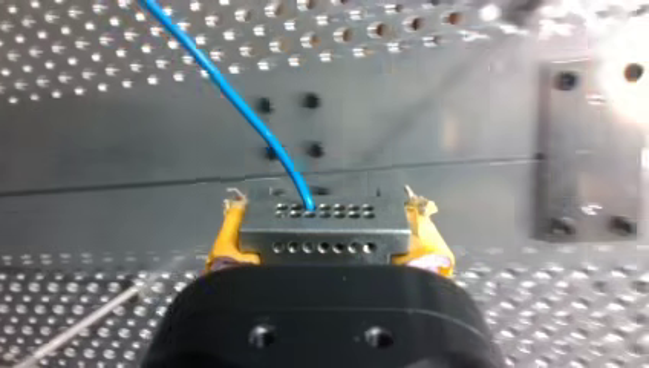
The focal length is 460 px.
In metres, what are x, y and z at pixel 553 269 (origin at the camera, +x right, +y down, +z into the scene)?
(0.137, 0.047, 0.273)

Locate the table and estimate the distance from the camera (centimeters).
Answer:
[608,40], 23.5 centimeters

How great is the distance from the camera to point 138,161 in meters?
0.33

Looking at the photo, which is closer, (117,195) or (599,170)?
(599,170)

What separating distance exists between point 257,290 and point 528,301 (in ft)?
0.81

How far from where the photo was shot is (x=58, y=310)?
15.08 inches

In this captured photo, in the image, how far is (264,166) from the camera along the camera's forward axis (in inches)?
11.90

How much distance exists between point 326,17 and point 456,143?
10.5 cm

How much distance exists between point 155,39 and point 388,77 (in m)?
0.15

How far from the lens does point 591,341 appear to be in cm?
27.8

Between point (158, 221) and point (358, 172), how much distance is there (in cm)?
15.4

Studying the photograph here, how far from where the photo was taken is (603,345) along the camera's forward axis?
0.28m

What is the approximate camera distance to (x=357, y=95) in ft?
0.90

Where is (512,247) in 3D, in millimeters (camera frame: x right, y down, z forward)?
(113, 35, 276)

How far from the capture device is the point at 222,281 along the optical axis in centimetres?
8.4

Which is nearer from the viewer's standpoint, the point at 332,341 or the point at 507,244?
the point at 332,341

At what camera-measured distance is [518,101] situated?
25.4 cm
